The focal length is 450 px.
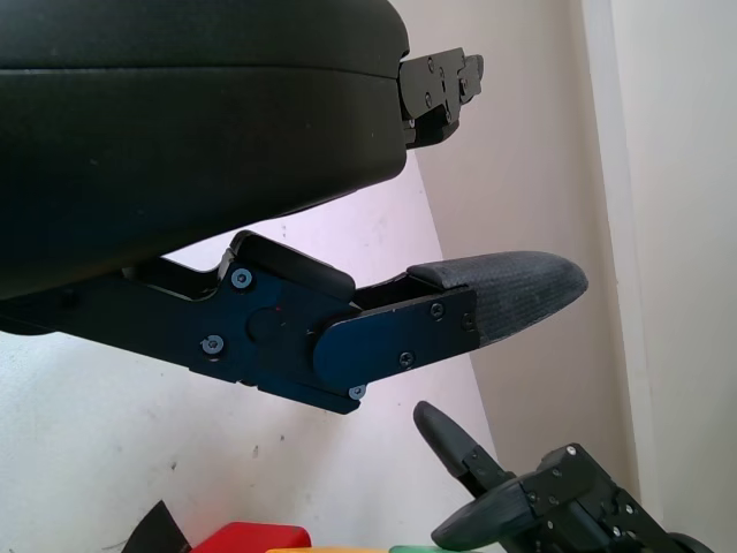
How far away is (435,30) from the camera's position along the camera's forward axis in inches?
19.43

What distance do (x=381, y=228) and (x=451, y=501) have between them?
31.1 centimetres

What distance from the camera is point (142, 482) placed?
0.168 meters

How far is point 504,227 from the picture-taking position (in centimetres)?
57.2

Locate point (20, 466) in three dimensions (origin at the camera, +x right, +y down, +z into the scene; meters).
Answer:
(-0.104, 0.058, 0.135)

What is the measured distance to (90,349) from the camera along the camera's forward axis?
159 mm

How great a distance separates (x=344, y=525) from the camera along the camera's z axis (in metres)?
0.293

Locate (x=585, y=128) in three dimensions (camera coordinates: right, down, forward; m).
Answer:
(0.245, -0.161, 0.505)

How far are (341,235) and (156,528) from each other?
0.228 m

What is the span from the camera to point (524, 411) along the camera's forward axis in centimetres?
69.5

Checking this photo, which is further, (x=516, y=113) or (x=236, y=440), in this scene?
(x=516, y=113)

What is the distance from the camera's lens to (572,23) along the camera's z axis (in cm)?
46.1

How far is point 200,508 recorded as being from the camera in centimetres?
19.0

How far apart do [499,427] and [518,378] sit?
0.340 ft

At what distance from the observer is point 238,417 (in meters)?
0.219

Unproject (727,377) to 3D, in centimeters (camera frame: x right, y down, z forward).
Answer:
(51.0, 15.0, 63.5)

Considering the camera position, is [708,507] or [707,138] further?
[708,507]

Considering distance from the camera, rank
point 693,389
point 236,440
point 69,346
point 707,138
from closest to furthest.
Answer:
point 69,346 → point 236,440 → point 707,138 → point 693,389

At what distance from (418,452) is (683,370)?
1.503 ft

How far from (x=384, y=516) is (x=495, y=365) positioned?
1.206ft

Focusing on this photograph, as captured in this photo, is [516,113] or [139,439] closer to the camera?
[139,439]

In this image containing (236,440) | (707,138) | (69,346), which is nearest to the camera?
(69,346)

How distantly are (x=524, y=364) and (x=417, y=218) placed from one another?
0.290 m
